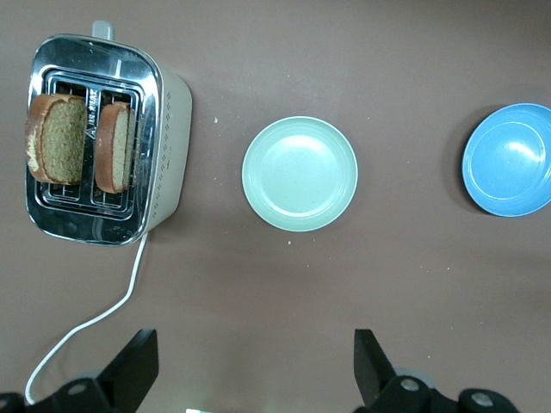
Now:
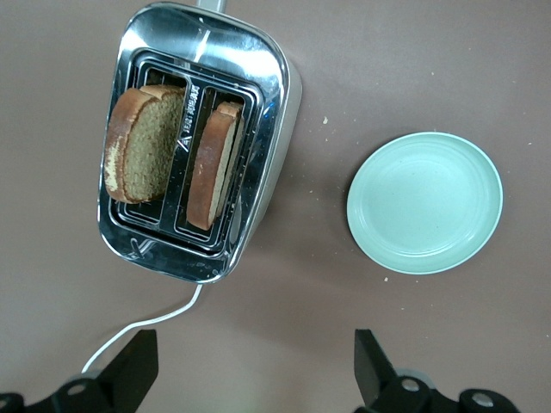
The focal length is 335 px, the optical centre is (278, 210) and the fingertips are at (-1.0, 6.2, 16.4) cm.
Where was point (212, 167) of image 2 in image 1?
[108, 139]
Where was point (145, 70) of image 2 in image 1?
[54, 82]
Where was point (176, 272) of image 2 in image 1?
[98, 239]
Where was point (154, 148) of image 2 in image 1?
[67, 140]
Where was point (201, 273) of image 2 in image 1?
[118, 235]
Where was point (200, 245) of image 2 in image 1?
[113, 212]
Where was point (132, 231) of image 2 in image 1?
[57, 210]
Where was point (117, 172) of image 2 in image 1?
[37, 154]
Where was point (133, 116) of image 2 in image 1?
[44, 111]
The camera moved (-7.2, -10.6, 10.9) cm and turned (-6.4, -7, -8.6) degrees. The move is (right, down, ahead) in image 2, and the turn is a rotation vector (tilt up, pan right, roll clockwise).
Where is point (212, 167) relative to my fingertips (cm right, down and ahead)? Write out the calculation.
Same point in image 1: (108, 139)
Lens distortion: small
With the camera's turn undone = (108, 139) rotated by (6.4, 7, 8.6) degrees = (167, 82)
Parallax in y = 82 - 167 = -85 px
Pixels from centre = 82 - 210 = -128 px
Depth = (focal length * move down - pixels from centre * move ahead) / parallax = (335 * (-10.6) - (-128) * 10.9) / (-85) = (-3551 - (-1395.2)) / (-85) = -2155.8 / (-85) = 25.4 cm
Right of the camera = (x - centre x) * depth / focal length = (212 - 278) * 25.4 / 335 = -5.0 cm
Down from the camera = (y - centre y) * depth / focal length = (167 - 210) * 25.4 / 335 = -3.3 cm
Offset = (right, down, depth) - fingertips = (-5.0, -3.3, 25.4) - (-1.0, 6.2, 16.4) = (-4.0, -9.5, 9.0) cm
Would the fingertips close on that exact spot? no
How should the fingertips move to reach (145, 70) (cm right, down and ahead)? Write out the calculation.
Same point in image 1: (54, 82)
Lens distortion: small
With the camera's turn undone = (54, 82) rotated by (6.4, 7, 8.6) degrees = (122, 18)
Parallax in y = 18 - 70 = -52 px
Pixels from centre = 18 - 210 = -192 px
Depth = (focal length * move down - pixels from centre * move ahead) / parallax = (335 * (-10.6) - (-192) * 10.9) / (-52) = (-3551 - (-2092.8)) / (-52) = -1458.2 / (-52) = 28.0 cm
Right of the camera ~ -11.2 cm
Down from the camera ~ -11.9 cm
Offset = (right, down, depth) - fingertips = (-11.2, -11.9, 28.0) - (-1.0, 6.2, 16.4) = (-10.2, -18.1, 11.6) cm
Would the fingertips close on that exact spot? no
